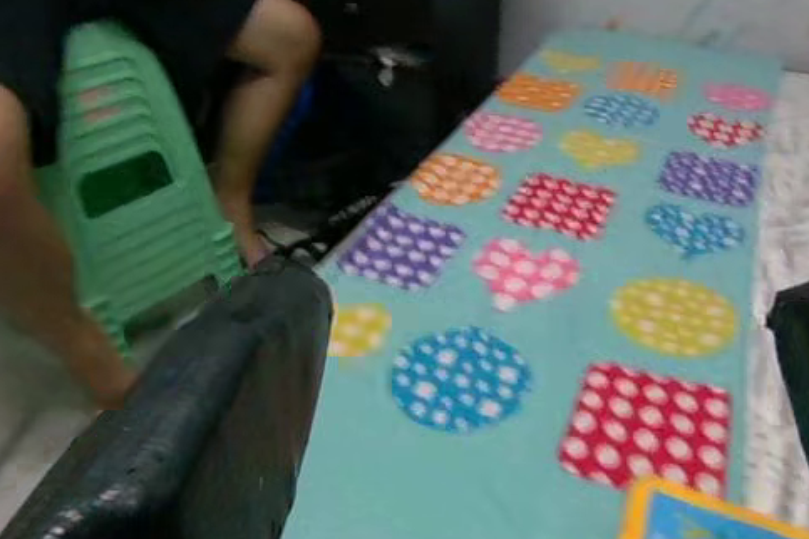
Please work out how wide the red dotted square at pixel <638, 422> is. (Unit: inches) Roughly is fine.
5 inches
How far does the red dotted square at pixel <638, 422> lie from the point of view of this shot in inches? Roughly is fine.
23 inches
